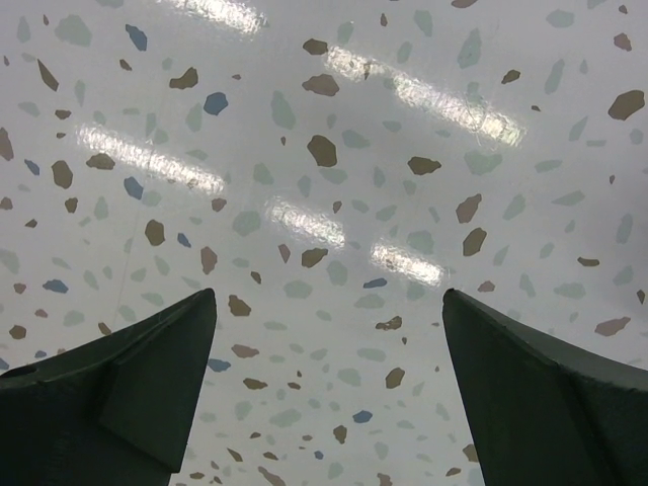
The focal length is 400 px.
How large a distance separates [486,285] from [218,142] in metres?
0.199

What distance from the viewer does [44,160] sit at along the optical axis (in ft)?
0.862

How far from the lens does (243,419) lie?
32.9 centimetres

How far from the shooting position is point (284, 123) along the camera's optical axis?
24.2cm

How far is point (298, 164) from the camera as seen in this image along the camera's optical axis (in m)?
0.250

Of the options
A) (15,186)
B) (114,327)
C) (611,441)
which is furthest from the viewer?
(114,327)

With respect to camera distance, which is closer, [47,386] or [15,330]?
[47,386]

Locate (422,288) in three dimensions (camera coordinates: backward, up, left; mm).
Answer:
(-273, -27, -62)

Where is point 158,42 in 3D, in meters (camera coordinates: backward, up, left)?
(-0.231, 0.121, 0.102)

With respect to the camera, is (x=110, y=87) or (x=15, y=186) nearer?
(x=110, y=87)

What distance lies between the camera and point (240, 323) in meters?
0.295

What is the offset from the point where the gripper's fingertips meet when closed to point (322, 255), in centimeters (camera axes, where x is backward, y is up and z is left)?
(-12.1, 1.4, 0.5)

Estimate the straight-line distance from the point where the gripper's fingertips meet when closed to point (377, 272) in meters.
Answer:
0.127

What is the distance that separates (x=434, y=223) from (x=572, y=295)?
0.352 feet

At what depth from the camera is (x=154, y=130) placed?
250mm

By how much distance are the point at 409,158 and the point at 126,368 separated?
0.200 metres

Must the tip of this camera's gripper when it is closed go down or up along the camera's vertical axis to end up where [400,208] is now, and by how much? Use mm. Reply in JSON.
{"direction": "up", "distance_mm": 44}

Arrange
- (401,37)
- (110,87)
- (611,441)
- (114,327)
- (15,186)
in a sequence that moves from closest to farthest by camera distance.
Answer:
(611,441), (401,37), (110,87), (15,186), (114,327)

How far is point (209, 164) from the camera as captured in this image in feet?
0.836

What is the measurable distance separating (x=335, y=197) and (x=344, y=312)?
0.083 m

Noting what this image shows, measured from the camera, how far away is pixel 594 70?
21.8 cm

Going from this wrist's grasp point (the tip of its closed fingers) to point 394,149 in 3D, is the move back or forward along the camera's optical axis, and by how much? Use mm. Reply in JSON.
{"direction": "forward", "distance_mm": 93}

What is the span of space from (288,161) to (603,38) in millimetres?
187

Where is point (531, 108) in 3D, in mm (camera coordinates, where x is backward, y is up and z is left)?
(-227, 81, -114)

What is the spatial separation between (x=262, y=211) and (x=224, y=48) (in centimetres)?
9.9

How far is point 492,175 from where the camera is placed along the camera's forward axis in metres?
0.243

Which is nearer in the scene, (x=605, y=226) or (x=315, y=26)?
(x=315, y=26)
